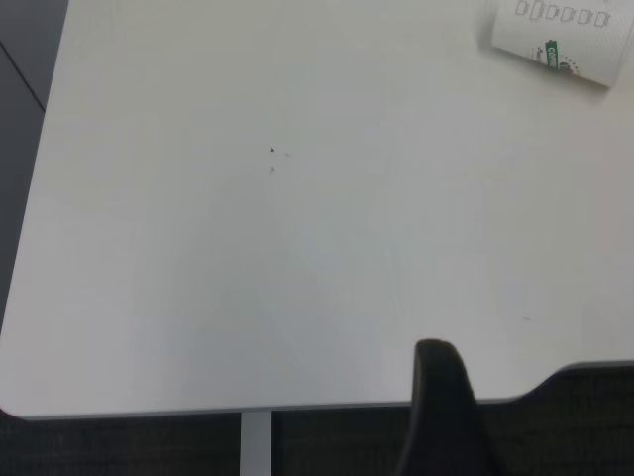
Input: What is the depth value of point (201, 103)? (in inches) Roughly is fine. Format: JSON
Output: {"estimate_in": 24}
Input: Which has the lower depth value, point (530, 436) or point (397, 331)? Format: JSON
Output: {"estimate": "point (397, 331)"}
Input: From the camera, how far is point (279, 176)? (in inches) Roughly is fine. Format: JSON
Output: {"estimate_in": 22}
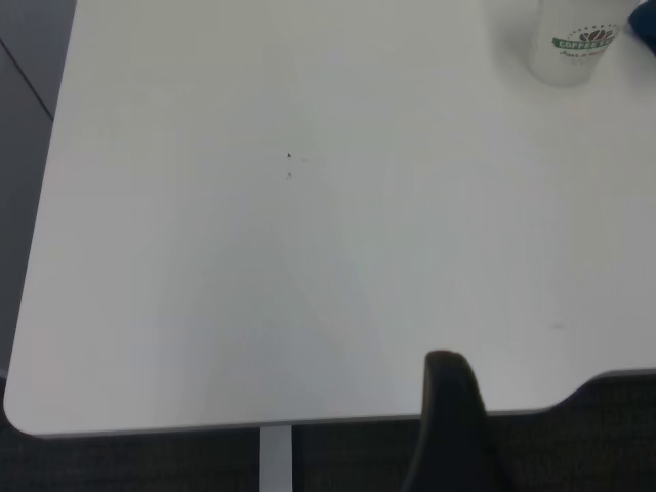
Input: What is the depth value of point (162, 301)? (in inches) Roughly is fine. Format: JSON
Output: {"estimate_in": 20}
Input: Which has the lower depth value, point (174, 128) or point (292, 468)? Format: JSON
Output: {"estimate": "point (174, 128)"}
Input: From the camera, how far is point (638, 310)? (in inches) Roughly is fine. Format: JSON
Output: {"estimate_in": 20}
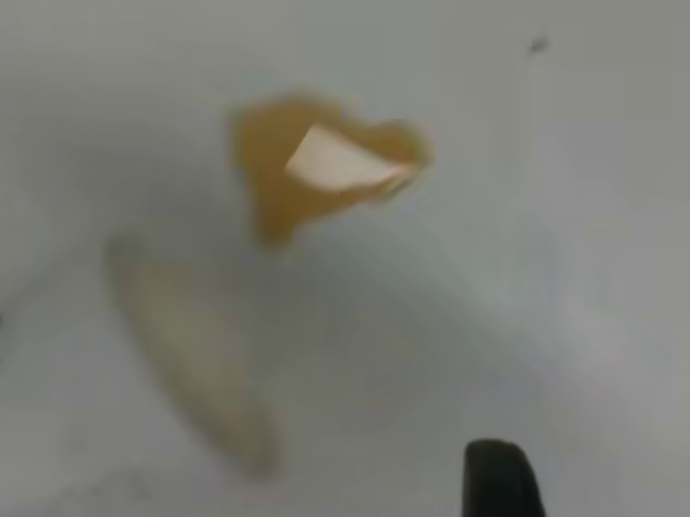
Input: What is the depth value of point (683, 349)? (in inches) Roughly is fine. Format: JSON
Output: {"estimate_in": 13}
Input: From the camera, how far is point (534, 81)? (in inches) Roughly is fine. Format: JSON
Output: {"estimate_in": 13}
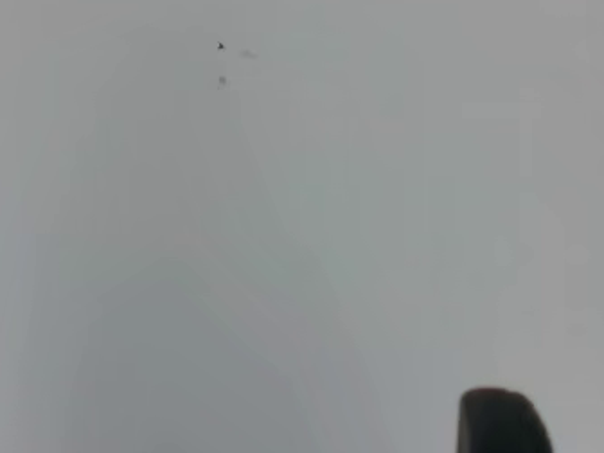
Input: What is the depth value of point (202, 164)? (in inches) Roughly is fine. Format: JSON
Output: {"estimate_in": 21}
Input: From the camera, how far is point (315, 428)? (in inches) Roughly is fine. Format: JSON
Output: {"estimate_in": 19}
